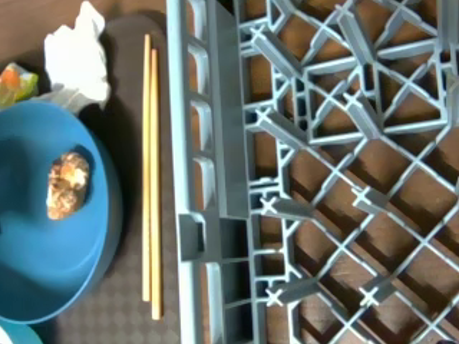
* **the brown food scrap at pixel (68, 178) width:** 4 centimetres
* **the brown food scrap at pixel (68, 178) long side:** 6 centimetres
